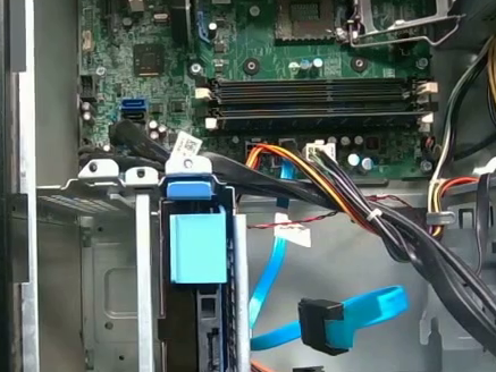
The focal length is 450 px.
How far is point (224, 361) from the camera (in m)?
0.18
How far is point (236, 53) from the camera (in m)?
0.31
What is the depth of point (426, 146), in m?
0.30
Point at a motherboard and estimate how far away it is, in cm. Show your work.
Position in the image: (238, 52)
Endpoints: (81, 68), (430, 68)
Size in the image = 430 - 81 = 349 px
Physical size ≈ 24.3 cm
Depth = focal length × physical size / size in the image = 450 × 24.3 / 349 = 31.3 cm
